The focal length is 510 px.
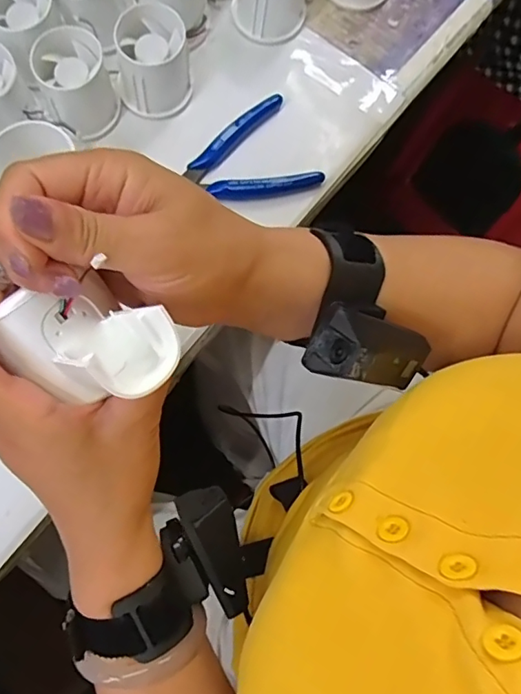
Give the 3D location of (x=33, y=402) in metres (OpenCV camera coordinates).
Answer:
(-0.095, 0.023, 0.204)

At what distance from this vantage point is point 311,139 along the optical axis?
42.3 centimetres

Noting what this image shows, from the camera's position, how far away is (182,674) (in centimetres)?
24.3

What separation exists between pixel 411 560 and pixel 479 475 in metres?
0.04

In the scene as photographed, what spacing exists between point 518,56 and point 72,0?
0.61 m

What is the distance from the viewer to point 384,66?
45.3 centimetres

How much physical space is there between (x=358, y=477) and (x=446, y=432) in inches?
1.78

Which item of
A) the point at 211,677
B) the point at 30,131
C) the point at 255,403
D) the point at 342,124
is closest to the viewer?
the point at 211,677

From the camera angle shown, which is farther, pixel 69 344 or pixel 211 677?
pixel 211 677

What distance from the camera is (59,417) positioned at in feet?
0.68

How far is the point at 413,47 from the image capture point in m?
0.45

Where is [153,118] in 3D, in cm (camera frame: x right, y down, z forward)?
(-8.6, -17.7, 41.4)

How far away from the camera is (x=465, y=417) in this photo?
0.23 metres

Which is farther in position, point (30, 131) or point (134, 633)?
point (30, 131)

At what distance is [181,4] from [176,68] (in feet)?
0.17

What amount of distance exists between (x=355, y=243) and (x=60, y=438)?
173 mm

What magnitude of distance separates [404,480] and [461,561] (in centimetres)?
4.5

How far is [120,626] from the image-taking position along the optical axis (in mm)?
225

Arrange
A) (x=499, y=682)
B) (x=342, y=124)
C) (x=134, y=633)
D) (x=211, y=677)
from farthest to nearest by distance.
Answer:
(x=342, y=124), (x=211, y=677), (x=134, y=633), (x=499, y=682)

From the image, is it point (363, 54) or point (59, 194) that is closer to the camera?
point (59, 194)

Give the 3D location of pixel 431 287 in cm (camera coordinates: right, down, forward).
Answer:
(9.6, -3.2, 30.8)

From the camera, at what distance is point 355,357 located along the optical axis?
232 mm

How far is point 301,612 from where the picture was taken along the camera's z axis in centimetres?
22.9
